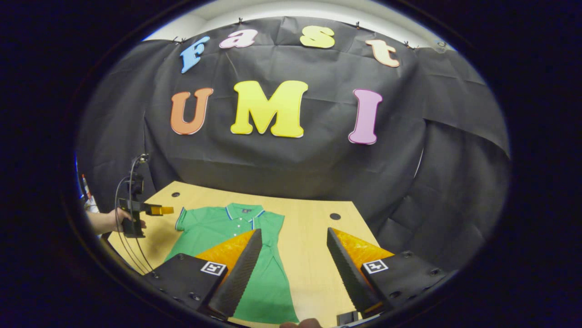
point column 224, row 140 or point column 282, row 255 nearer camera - Point column 282, row 255.
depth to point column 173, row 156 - 68.1 cm.
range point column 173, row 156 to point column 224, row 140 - 40.6 cm.
